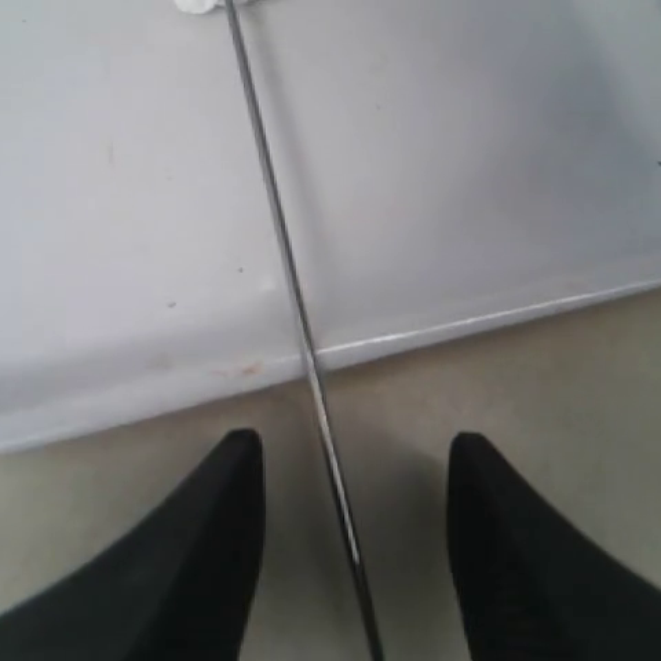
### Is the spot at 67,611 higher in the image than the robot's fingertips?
No.

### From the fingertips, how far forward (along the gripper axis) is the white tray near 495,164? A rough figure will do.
6 cm or so.

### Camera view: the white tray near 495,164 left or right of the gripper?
Right, judging by the image.

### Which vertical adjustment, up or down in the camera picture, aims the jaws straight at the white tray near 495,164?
The answer is up.

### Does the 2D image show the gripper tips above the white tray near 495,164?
No.

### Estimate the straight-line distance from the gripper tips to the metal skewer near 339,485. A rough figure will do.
Estimated at 1 cm.

